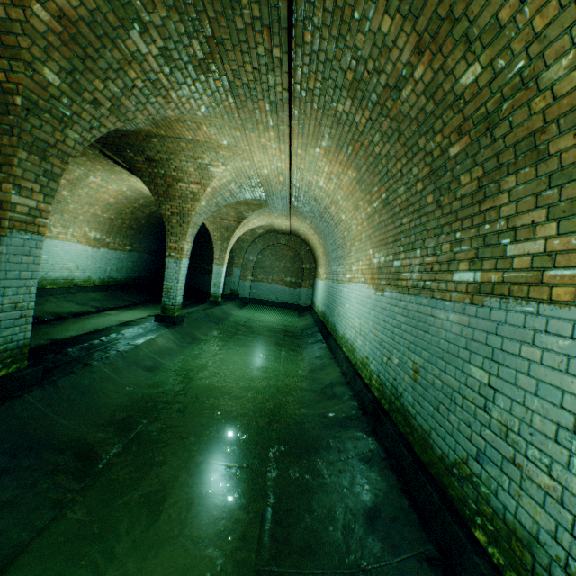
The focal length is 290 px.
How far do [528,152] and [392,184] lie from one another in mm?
2160

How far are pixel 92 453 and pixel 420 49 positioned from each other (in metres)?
4.91

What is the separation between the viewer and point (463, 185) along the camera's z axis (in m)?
2.49

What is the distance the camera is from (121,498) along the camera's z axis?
2.72 m

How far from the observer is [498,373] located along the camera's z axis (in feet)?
6.48

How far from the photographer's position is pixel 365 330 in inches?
208

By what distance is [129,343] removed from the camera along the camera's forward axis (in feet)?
19.2

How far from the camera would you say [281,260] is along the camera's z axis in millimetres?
18188

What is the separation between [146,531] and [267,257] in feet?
53.3

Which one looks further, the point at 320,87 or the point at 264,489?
the point at 320,87

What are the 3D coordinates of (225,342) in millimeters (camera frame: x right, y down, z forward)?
(-1833, 1595, 8438)

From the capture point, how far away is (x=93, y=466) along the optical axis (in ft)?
9.48

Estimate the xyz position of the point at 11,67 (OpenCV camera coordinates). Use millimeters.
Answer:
(-2543, -2030, 2646)

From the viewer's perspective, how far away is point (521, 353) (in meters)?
1.80

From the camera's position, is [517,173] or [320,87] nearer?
[517,173]

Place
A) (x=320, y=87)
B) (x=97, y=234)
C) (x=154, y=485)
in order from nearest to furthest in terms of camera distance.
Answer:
1. (x=154, y=485)
2. (x=320, y=87)
3. (x=97, y=234)

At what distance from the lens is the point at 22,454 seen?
2807 millimetres

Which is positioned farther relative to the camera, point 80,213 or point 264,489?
point 80,213

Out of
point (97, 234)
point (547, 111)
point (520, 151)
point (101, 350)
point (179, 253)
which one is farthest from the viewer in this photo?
point (97, 234)

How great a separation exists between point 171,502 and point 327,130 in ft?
17.0

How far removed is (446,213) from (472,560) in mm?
2660

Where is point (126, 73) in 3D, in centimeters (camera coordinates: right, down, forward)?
(-188, -250, 336)

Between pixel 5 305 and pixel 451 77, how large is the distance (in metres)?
4.85
